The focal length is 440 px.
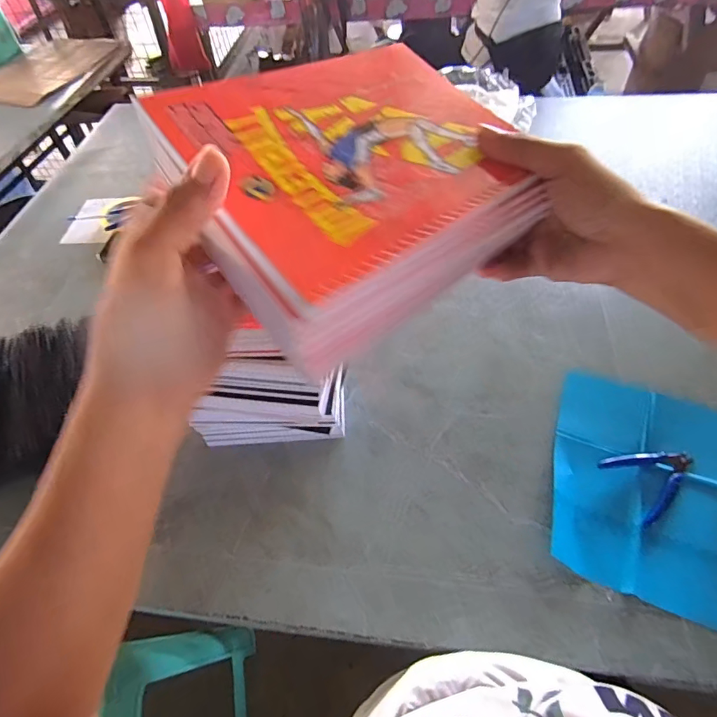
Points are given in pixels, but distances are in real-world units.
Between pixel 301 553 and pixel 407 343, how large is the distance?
0.344 m

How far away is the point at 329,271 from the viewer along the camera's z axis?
0.204 meters

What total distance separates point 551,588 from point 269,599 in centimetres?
32.8

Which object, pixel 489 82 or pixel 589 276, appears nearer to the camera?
pixel 589 276

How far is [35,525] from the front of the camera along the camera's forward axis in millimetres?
210

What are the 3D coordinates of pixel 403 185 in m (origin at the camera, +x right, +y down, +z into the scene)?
(0.025, -0.095, 0.242)

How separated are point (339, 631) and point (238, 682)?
84.0 cm

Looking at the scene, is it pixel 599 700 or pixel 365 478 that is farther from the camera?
pixel 365 478

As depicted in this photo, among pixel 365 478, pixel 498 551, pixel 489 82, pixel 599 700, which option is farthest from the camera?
pixel 489 82

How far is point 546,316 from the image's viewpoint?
72.5 cm

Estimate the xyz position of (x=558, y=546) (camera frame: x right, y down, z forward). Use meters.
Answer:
(0.239, 0.225, 0.527)

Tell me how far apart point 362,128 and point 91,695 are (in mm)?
347

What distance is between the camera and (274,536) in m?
0.564

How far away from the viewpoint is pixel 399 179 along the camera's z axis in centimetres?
24.4

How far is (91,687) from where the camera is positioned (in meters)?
0.233

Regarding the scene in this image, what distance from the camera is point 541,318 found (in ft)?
2.376

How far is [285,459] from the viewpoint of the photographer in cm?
60.8

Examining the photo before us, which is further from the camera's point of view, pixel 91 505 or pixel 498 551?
pixel 498 551

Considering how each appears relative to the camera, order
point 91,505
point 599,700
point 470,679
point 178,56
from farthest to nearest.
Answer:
point 178,56, point 470,679, point 599,700, point 91,505

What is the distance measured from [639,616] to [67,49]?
2.984 m

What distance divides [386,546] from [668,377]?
46.3cm

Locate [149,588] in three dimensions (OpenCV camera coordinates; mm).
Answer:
(-245, 269, 515)

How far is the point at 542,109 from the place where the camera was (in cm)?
104.0
